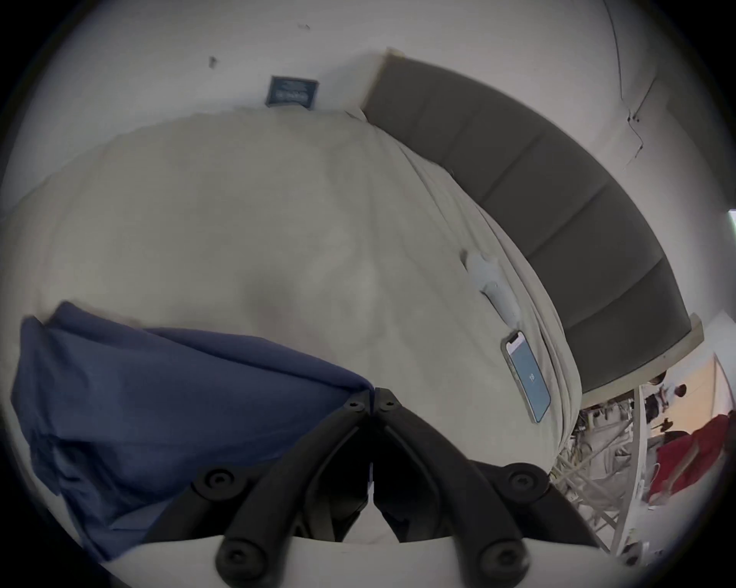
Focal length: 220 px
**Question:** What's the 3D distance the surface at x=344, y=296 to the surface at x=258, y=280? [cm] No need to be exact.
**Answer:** My estimate is 7 cm.

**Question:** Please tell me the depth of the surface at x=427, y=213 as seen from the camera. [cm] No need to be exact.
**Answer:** 30 cm.

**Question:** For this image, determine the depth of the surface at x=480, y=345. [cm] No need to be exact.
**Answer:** About 22 cm.

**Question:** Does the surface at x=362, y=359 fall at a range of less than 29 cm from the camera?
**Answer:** Yes.

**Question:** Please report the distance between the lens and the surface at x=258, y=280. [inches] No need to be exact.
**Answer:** I'd say 6 in.

